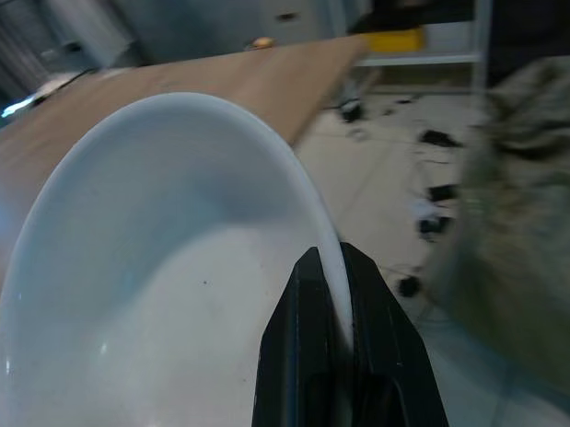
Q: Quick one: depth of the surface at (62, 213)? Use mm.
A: 141
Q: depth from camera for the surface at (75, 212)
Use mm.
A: 143
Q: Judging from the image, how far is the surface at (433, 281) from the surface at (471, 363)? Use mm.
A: 204
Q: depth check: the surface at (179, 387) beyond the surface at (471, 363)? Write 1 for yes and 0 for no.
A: 0
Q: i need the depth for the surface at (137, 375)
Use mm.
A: 138
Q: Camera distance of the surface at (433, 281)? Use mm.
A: 832
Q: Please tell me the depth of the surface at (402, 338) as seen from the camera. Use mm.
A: 70
